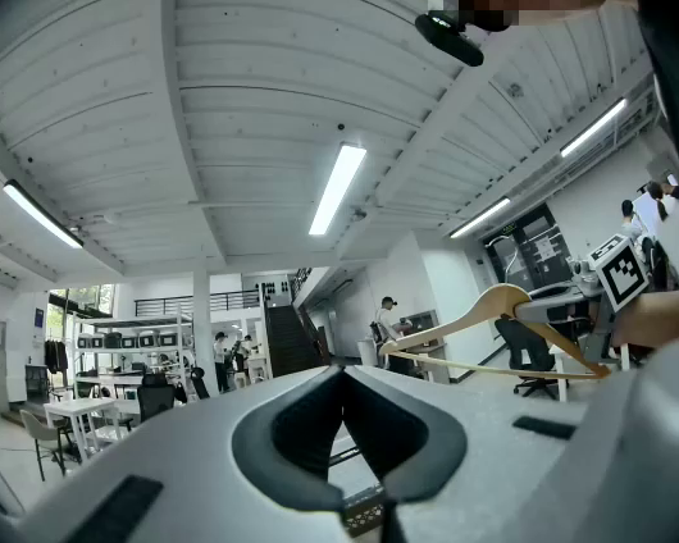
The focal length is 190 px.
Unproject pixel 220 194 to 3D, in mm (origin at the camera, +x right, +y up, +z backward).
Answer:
(-1233, 815, -1756)

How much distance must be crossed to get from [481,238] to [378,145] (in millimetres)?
4103

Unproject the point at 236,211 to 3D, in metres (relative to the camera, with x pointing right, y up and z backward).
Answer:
(-1.218, 0.711, -2.079)

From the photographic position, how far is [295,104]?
3.695 ft

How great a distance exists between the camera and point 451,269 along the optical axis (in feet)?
11.338

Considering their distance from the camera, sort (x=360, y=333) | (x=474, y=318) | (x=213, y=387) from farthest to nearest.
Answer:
(x=360, y=333) → (x=213, y=387) → (x=474, y=318)

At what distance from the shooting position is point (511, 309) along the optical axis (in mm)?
237

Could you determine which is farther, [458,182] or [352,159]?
[458,182]

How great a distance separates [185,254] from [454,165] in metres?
4.021

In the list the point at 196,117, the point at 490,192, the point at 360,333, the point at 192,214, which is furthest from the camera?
the point at 360,333

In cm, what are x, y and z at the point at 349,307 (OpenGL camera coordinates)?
(26.2, -98.9, -516.2)

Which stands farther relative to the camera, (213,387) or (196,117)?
(213,387)

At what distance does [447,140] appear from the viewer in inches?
64.37

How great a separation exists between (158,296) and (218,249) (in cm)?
503.4

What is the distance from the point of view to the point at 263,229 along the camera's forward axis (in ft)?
8.451

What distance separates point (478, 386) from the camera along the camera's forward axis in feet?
7.377

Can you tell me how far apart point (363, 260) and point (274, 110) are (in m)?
3.058

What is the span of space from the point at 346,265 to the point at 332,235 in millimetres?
1459

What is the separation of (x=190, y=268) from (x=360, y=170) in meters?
2.922

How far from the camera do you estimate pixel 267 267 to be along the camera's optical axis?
320.7 centimetres

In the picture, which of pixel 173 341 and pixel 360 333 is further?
pixel 360 333

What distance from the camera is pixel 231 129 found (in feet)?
3.837

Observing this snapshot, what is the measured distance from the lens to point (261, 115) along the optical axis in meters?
1.143
